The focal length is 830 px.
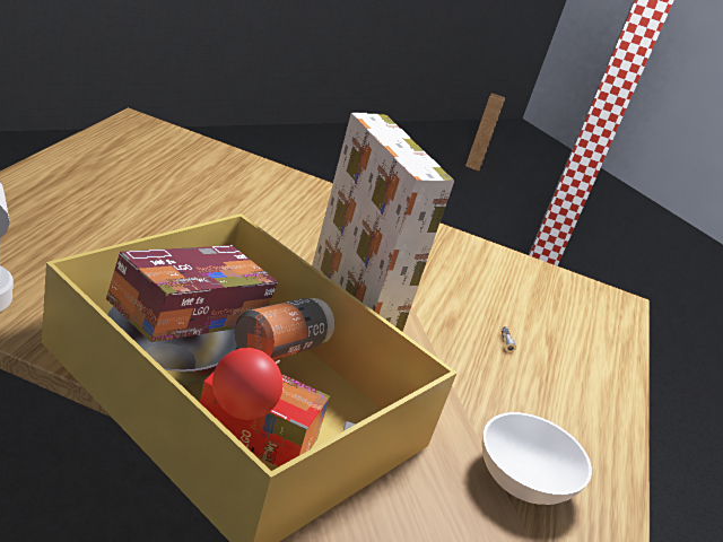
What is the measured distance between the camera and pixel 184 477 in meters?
0.872

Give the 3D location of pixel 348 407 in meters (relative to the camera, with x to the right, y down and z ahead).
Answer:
(-0.017, 0.174, 1.063)

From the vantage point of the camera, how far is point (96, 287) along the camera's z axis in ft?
3.401

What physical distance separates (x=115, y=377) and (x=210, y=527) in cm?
100.9

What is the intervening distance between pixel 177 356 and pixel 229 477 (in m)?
0.280

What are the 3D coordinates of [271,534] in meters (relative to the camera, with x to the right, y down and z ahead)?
(-0.091, 0.267, 0.836)

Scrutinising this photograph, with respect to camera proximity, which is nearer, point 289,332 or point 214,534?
point 289,332

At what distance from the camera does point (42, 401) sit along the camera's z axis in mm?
2012

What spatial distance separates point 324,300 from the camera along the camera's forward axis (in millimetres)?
1098

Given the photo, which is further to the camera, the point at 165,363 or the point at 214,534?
the point at 214,534

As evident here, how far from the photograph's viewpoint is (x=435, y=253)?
4.862 ft

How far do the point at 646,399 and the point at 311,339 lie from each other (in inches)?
21.66

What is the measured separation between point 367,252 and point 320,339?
0.437 ft

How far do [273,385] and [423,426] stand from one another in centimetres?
21.8

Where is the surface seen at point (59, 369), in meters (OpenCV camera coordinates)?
(-0.364, 0.119, 0.992)

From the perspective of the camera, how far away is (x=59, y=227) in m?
1.251

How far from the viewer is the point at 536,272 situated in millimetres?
1516

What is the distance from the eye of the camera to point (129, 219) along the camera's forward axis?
1.321m

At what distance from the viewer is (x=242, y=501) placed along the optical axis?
0.810 metres

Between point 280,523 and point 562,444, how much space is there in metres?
0.402
